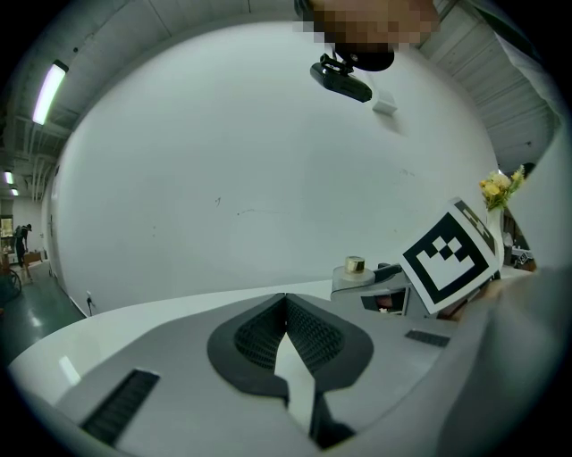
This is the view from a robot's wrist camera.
Q: Please give distance of the point at (308, 279) from the point at (197, 182). In cm, please. Reply in plain English.
A: Roughly 40.7 centimetres.
Q: What's the straight distance from the point at (320, 220) over to the point at (361, 152)? In cm, please. Reply in plain English.
A: Looks like 24.1 centimetres.
Q: Distance of the point at (320, 220) from the lens? In cm, please. Reply in plain English.
A: 33.7 centimetres, roughly.
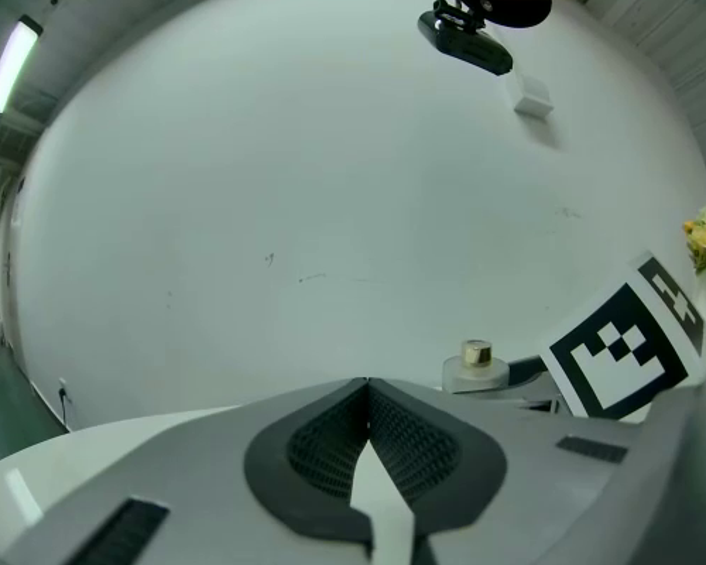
Q: Please give distance of the point at (281, 106) from the point at (202, 286). In cm, please. Reply in plain English.
A: Roughly 38.6 centimetres.
Q: What's the straight distance from the point at (316, 304) over to the point at (219, 329)? In cm, please. Reply in plain English.
A: Looks like 20.0 centimetres.
Q: Distance of the point at (287, 259) from the lens? In cm, please. Reply in plain English.
A: 35.1 centimetres, roughly.
